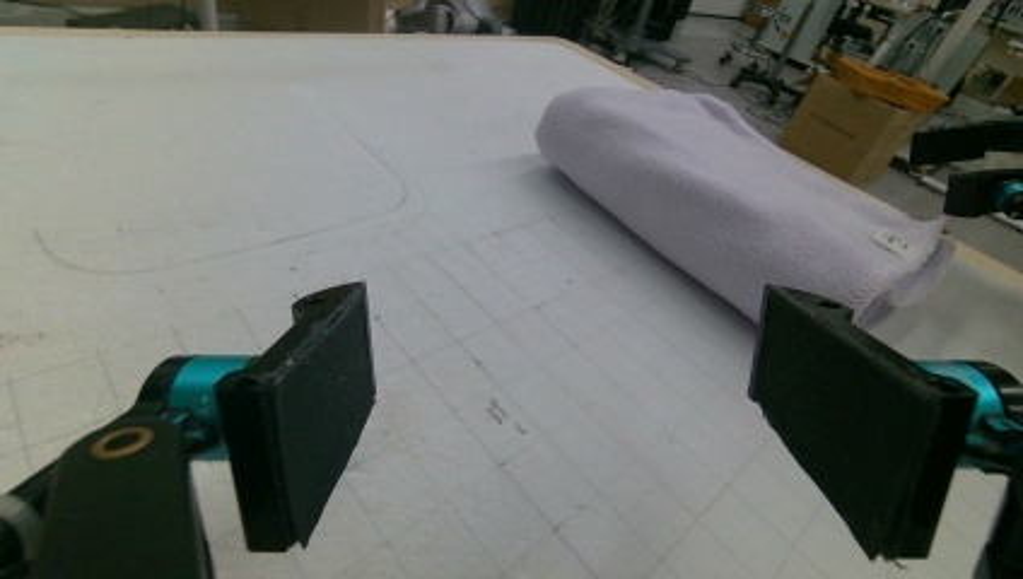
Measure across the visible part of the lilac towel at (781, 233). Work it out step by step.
Real span ~ 20.1 cm
Edges: (547, 108), (908, 302)
Span in the image = sqrt((908 - 547)**2 + (302 - 108)**2) = 410 px
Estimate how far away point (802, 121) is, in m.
2.535
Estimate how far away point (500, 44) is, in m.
0.508
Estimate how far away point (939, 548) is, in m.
0.171
